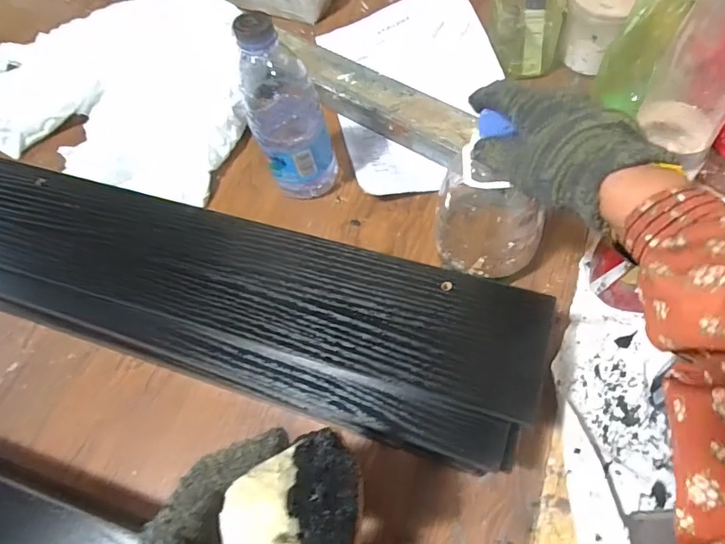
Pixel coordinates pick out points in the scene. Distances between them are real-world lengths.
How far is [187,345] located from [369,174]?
247mm

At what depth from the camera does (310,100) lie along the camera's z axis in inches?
17.01

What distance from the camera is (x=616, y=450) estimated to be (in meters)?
0.37

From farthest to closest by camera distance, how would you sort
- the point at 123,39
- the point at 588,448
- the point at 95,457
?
the point at 123,39
the point at 95,457
the point at 588,448

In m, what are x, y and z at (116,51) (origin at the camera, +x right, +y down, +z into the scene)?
(-0.284, -0.261, 0.588)

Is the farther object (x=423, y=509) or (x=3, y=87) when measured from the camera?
(x=3, y=87)

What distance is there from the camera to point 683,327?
204 millimetres

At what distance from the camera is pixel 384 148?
0.54 m

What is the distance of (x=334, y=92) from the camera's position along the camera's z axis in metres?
0.54

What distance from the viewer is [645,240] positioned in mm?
231

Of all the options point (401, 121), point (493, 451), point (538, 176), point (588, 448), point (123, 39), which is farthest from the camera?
point (123, 39)

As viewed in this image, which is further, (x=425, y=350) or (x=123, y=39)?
(x=123, y=39)

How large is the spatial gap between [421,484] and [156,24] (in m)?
0.58

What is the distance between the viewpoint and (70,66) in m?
0.59

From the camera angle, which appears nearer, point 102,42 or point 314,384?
point 314,384

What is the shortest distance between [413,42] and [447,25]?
0.152 feet

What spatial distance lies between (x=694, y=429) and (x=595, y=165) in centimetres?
14.1

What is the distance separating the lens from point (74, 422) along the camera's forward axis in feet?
1.52

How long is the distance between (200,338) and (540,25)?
1.640ft

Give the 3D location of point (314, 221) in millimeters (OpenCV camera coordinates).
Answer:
(-47, -54, 513)

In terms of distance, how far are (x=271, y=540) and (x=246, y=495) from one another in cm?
2.7

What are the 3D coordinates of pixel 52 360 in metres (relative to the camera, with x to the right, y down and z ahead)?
(-0.281, 0.079, 0.490)

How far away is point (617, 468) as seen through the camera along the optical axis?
36.4 centimetres
